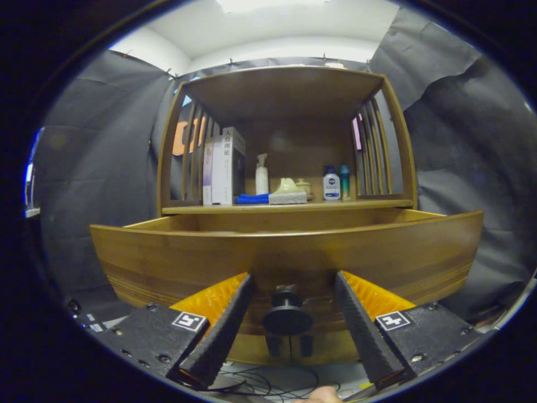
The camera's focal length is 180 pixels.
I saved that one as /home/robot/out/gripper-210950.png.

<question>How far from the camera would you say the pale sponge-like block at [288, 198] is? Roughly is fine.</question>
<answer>33 centimeters</answer>
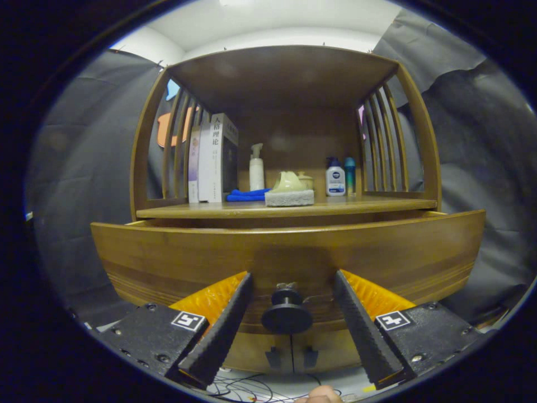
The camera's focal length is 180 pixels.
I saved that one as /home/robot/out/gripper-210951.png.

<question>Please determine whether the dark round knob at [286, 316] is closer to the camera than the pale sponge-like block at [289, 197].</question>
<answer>Yep</answer>
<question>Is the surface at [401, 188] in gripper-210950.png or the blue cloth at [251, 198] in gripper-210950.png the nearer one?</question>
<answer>The blue cloth at [251, 198] in gripper-210950.png</answer>
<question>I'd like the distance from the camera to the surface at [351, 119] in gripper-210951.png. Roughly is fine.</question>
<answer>54 centimeters</answer>
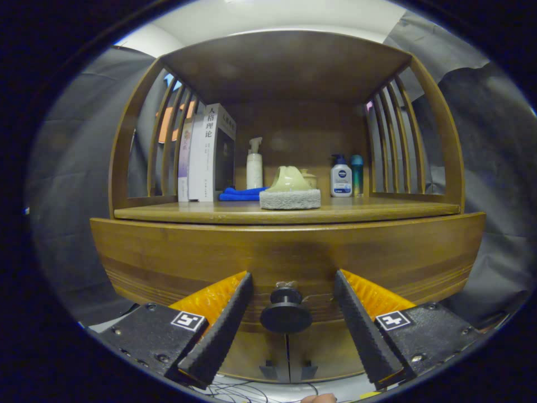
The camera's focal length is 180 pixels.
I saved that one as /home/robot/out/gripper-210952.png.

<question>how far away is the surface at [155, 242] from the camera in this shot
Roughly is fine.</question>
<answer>17 centimeters</answer>
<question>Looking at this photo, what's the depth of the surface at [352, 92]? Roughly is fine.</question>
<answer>40 centimeters</answer>
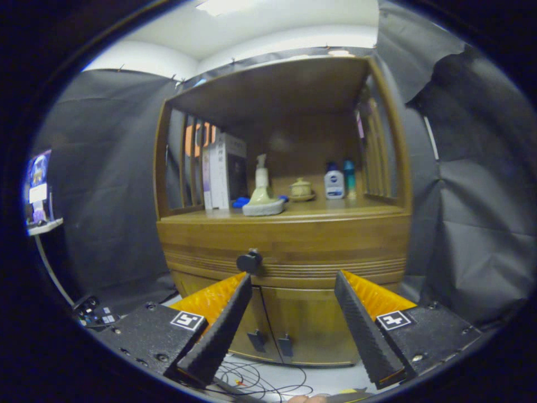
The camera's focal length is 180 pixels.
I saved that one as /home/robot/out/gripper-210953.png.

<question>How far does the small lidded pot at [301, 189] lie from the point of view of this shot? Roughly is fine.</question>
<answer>55 centimeters</answer>
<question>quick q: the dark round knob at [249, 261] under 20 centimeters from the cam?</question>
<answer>Nope</answer>
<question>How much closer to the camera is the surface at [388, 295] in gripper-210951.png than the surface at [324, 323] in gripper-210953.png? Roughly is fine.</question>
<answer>19 centimeters</answer>
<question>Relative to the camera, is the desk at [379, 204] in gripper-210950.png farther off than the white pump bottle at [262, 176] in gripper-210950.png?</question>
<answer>Nope</answer>
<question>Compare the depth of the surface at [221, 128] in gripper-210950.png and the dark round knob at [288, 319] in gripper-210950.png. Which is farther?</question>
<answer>The surface at [221, 128] in gripper-210950.png</answer>
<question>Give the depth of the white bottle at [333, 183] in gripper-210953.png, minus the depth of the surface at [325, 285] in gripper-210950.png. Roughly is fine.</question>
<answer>42 centimeters</answer>
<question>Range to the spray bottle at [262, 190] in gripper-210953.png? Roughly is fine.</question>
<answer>35 centimeters</answer>
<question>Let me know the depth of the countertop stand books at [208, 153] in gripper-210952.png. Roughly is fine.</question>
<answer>38 centimeters</answer>
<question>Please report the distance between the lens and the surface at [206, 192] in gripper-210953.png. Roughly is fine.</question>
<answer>57 centimeters</answer>
